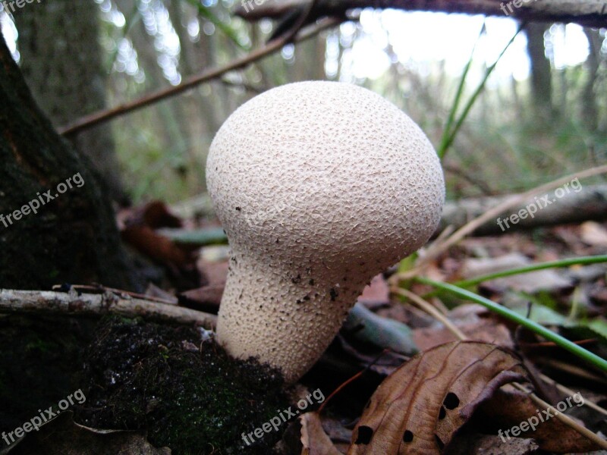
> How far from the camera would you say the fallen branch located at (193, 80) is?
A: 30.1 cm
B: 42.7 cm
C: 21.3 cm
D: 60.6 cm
C
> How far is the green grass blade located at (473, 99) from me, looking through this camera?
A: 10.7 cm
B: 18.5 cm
B
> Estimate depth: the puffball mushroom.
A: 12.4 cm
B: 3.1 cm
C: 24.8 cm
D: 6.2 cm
A
